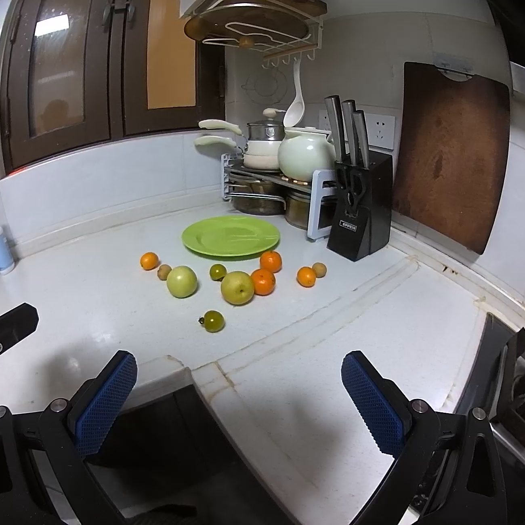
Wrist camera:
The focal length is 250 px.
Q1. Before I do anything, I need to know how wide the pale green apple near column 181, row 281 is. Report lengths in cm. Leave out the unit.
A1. 5.0

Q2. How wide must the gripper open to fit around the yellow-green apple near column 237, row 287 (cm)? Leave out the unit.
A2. 4.9

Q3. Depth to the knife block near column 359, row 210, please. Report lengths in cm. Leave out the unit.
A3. 45.1

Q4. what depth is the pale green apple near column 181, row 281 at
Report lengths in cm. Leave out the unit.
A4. 37.6

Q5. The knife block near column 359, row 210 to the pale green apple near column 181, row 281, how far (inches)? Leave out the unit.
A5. 14.5

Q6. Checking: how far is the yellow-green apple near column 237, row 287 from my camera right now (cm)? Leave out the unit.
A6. 35.6

